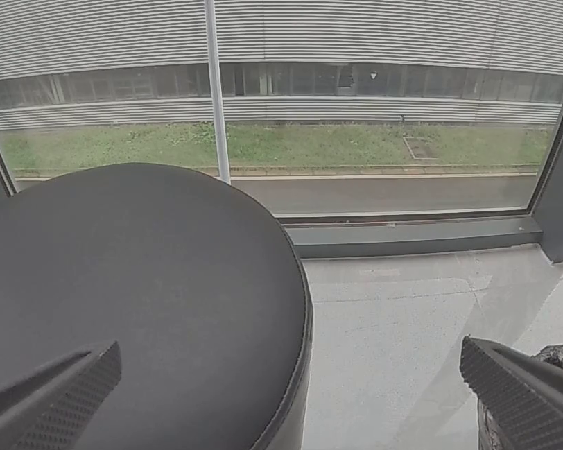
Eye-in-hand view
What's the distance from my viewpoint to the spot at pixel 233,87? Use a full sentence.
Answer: The spot at pixel 233,87 appears at a camera distance of 0.667m.
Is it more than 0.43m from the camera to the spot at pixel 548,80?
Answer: yes
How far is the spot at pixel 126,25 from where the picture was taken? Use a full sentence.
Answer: The picture puts the spot at pixel 126,25 at a depth of 0.571m.
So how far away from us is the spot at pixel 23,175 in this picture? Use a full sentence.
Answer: The spot at pixel 23,175 lies at roughly 0.792m from the camera.
